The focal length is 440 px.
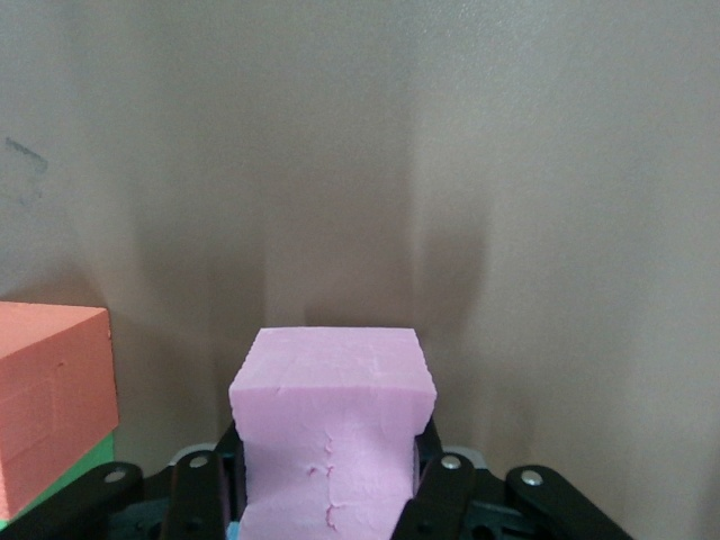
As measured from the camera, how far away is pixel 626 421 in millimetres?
188

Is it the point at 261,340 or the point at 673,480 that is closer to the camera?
the point at 261,340

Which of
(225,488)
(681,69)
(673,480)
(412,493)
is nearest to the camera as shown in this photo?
(225,488)

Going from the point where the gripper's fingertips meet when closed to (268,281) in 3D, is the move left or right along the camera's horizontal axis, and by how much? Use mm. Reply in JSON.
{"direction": "left", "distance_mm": 30}

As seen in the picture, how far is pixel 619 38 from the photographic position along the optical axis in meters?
0.155

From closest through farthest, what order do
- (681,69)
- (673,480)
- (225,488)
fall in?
(225,488) → (681,69) → (673,480)

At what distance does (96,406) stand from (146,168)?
0.352ft

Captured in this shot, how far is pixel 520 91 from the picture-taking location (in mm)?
162

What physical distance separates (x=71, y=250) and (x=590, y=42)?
22.6 centimetres

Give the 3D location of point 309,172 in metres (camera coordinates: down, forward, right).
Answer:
(-0.041, 0.175, -0.022)

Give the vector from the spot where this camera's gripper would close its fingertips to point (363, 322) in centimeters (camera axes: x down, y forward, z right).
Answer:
(-4.2, 2.3, 1.0)

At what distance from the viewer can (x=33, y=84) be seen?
176 millimetres

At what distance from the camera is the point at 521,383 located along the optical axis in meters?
0.188

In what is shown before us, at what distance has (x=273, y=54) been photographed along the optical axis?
166mm

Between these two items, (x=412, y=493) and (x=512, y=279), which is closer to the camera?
(x=412, y=493)

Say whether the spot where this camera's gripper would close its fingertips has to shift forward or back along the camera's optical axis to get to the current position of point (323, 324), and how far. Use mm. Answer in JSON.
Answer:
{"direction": "forward", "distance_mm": 25}

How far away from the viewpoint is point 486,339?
0.606 feet

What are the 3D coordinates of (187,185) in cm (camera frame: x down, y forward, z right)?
(-3.7, 18.0, -7.3)

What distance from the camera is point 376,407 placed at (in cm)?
12.6

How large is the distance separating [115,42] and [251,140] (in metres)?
0.065

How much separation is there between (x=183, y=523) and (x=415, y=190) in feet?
0.437

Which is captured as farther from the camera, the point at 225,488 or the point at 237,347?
the point at 237,347

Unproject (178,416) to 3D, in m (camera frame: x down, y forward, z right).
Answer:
(0.067, 0.206, -0.088)

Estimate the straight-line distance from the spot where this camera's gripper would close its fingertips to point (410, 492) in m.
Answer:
0.039

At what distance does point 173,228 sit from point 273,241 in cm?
4.4

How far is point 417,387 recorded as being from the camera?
127 mm

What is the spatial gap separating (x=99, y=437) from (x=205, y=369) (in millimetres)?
56
